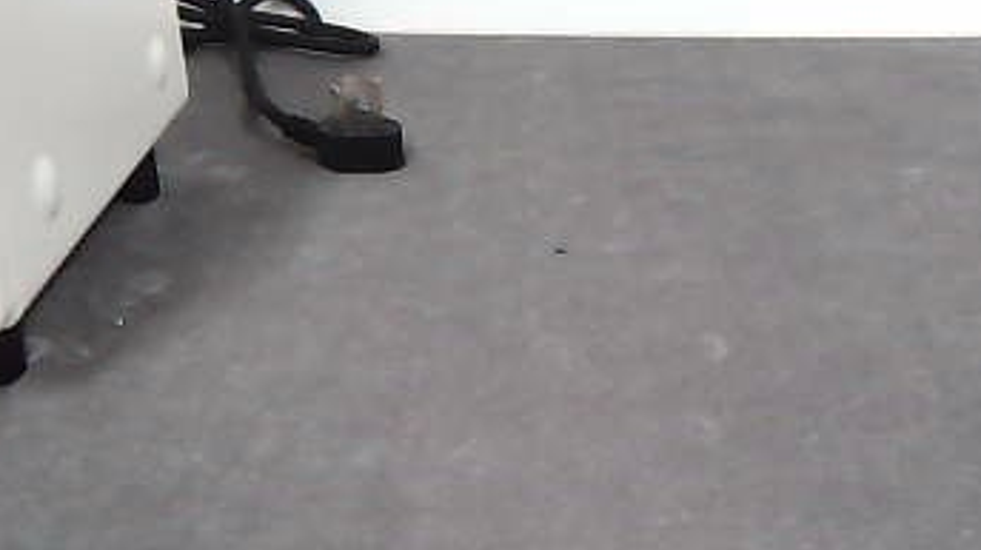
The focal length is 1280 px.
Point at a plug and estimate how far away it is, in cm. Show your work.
Pixel: (355, 141)
Endpoints: (317, 123), (400, 123)
Size in the image = 400 − 317 = 83 px
Real size ≈ 3.6 cm
Distance = focal length × real size ÷ size in the image = 1280 × 3.6 ÷ 83 = 55.5 cm
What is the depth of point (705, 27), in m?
0.750
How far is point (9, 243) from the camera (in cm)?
36.7
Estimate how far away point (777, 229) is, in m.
0.524
